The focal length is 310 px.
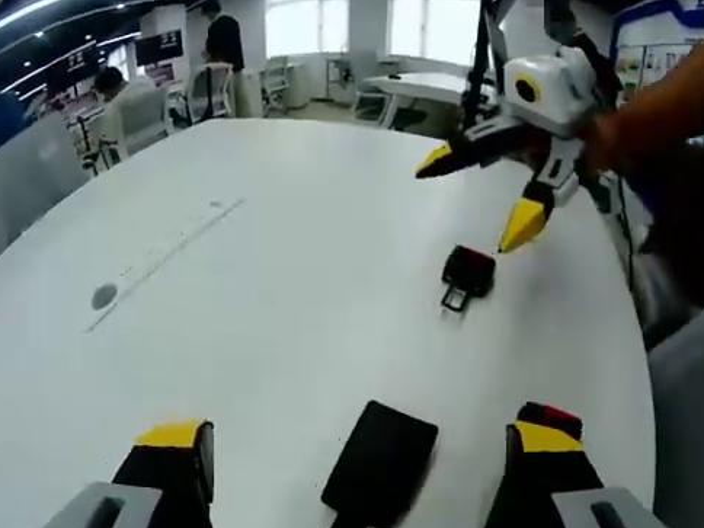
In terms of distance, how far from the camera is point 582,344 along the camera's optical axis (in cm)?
24.0

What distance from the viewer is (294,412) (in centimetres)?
20.1

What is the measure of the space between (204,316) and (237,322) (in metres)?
0.037

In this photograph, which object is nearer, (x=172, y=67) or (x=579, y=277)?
(x=579, y=277)

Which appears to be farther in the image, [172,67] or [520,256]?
[172,67]

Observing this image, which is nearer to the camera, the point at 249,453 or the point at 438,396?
the point at 249,453

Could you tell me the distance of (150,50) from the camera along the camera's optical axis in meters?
2.221

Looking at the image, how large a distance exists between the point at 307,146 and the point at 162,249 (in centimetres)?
40.9

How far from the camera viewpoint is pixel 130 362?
0.219m

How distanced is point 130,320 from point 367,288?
252 millimetres

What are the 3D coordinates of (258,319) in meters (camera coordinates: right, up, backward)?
(-0.085, -0.050, -0.267)

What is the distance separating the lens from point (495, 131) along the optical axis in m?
0.259

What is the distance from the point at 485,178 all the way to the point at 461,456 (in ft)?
1.645

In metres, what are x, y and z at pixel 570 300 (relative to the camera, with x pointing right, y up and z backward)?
(0.252, -0.039, -0.288)

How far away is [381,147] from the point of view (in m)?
0.636

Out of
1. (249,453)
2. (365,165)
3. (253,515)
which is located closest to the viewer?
(253,515)

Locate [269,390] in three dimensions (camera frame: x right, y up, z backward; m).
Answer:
(-0.062, -0.095, -0.213)

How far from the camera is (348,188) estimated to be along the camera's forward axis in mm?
472

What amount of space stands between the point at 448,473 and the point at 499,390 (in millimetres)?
81

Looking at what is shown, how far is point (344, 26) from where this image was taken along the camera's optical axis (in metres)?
3.457

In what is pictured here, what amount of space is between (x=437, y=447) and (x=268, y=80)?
462.1 centimetres

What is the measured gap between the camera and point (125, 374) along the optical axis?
0.209 m

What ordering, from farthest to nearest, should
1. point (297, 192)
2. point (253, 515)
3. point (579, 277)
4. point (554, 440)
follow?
point (297, 192), point (579, 277), point (253, 515), point (554, 440)
